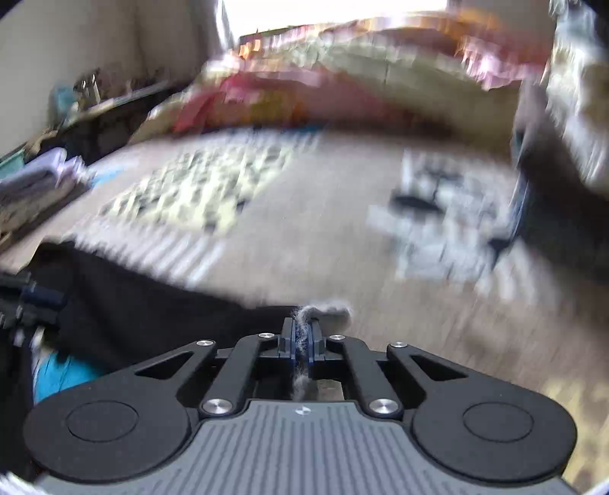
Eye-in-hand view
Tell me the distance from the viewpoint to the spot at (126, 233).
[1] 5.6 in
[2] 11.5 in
2
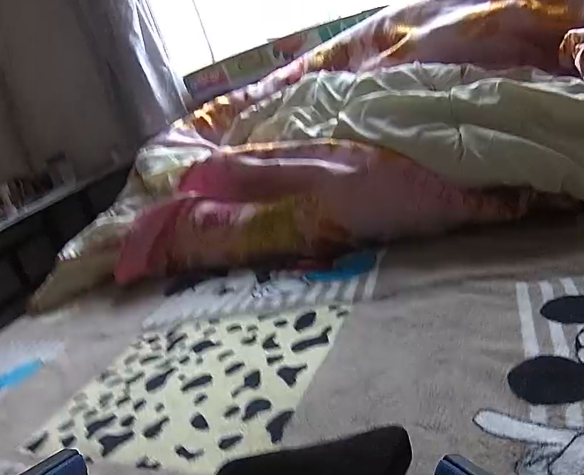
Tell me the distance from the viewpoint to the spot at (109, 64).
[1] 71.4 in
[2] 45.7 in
1
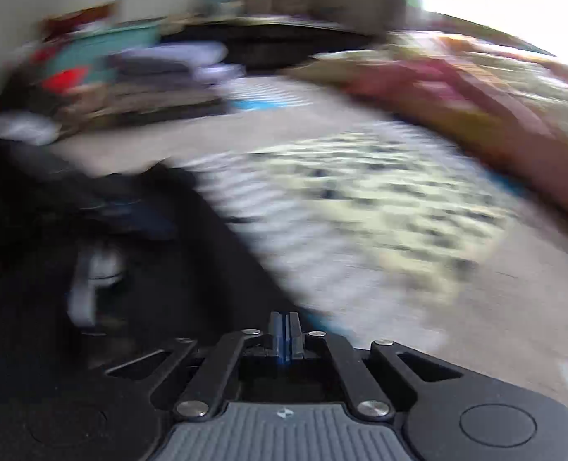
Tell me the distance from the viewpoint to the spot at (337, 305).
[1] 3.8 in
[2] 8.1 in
2
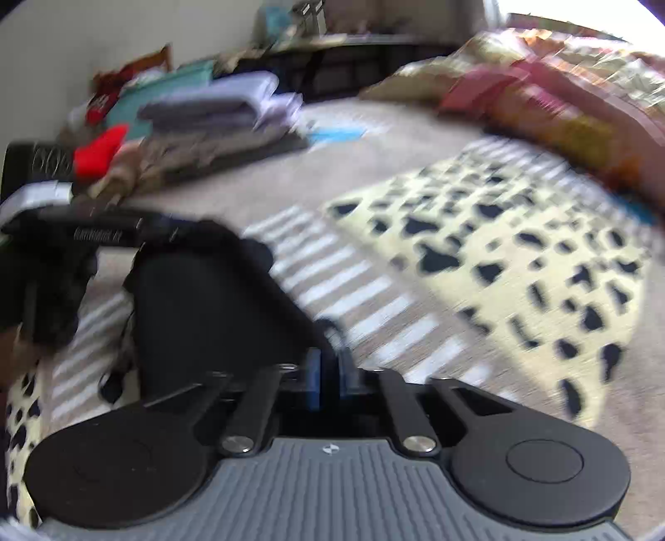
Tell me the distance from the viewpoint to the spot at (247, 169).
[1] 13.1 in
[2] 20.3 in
2
